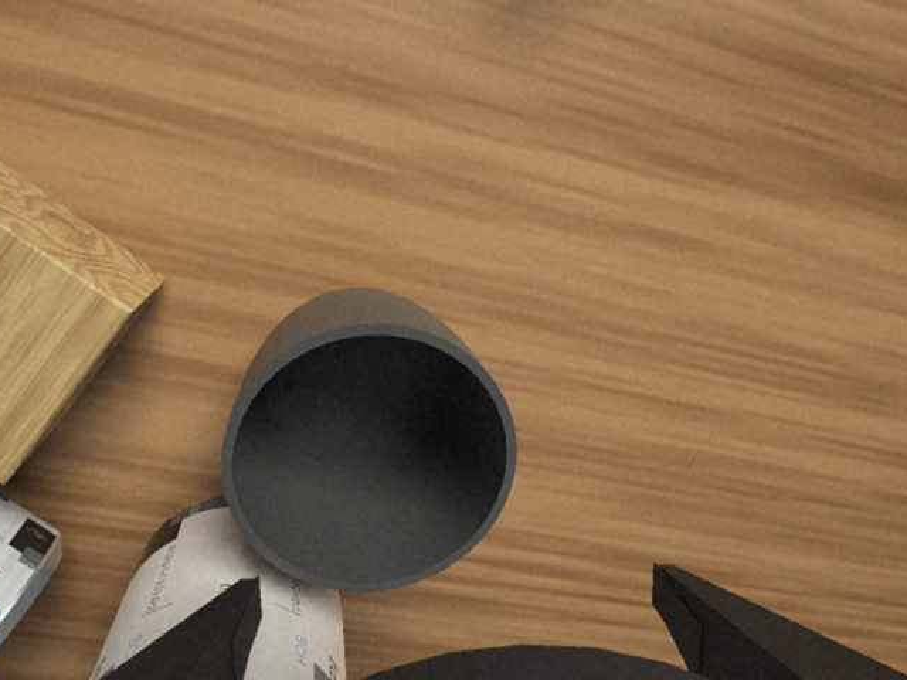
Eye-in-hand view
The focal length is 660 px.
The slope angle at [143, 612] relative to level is 90°.
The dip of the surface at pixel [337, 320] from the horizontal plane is 90°.
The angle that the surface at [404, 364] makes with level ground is 0°.
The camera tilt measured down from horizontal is 69°.
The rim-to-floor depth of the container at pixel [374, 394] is 5.3cm.
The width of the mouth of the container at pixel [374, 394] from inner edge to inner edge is 6.4cm.
